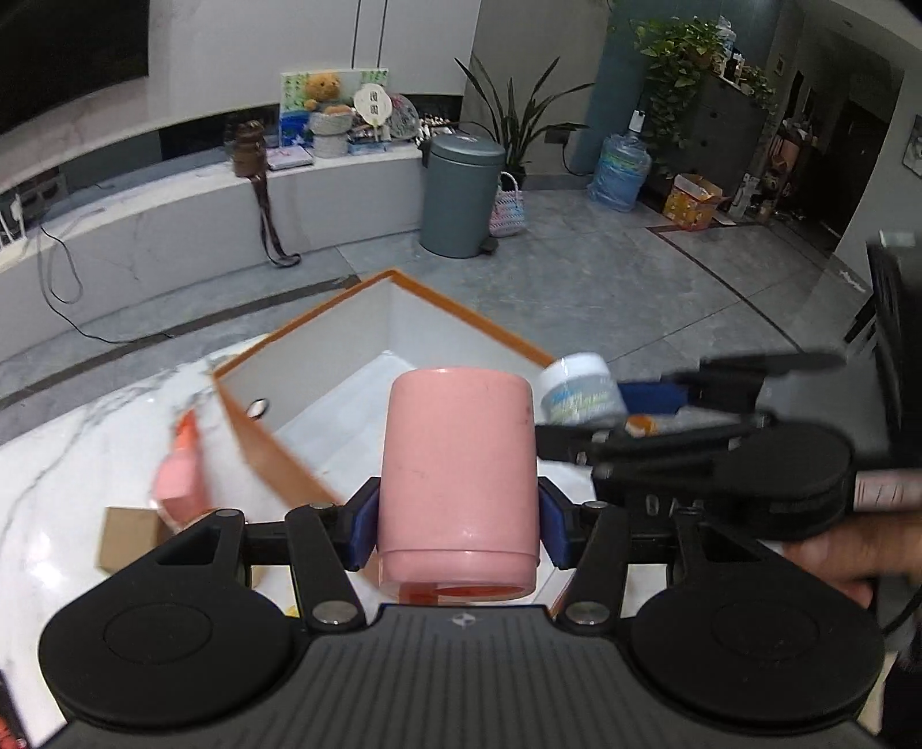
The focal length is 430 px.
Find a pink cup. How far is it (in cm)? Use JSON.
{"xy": [458, 479], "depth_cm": 11.7}
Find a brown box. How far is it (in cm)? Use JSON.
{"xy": [124, 539], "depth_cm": 24.6}
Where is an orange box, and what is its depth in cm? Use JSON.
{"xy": [277, 456], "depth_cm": 26.9}
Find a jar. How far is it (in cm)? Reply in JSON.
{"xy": [579, 392], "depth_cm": 18.0}
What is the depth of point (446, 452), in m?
0.120
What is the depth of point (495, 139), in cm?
157.1
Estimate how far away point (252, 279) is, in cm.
122.1
